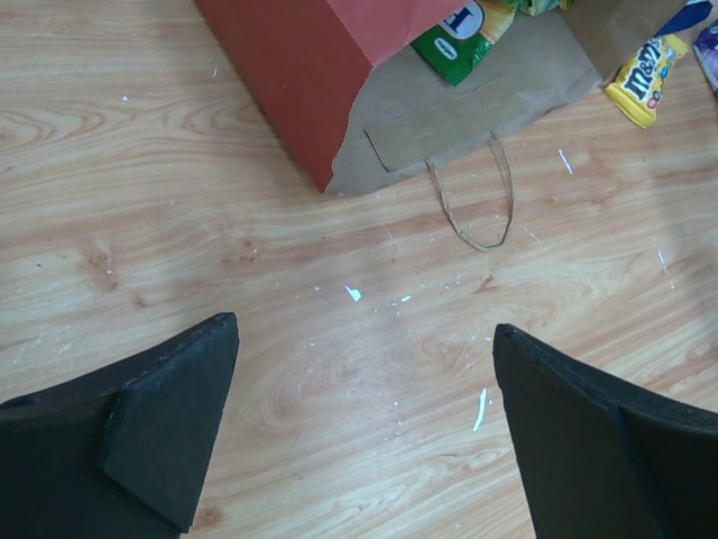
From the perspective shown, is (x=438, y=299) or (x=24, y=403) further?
(x=438, y=299)

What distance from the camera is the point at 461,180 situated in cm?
37.7

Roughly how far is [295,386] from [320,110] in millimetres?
181

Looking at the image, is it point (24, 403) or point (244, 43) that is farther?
point (244, 43)

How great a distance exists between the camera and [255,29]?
25.1 cm

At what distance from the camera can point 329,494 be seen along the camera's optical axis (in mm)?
298

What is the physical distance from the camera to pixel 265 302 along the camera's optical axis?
30.6cm

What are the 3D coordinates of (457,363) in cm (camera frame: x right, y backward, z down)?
(7.2, -34.7, 7.1)

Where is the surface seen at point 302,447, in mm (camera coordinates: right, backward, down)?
(-43, -298, 119)

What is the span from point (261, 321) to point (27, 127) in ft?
0.630

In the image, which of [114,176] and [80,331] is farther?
[114,176]

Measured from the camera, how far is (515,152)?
40.2 centimetres

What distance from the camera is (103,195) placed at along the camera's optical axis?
282mm

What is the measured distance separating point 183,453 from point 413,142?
0.310m

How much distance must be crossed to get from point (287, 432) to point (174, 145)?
213mm

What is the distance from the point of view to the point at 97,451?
0.073 metres

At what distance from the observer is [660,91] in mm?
455

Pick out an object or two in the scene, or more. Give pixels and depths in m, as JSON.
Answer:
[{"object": "green packet", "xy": [454, 34], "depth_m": 0.377}, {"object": "paper bag", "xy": [292, 67], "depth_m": 0.233}]
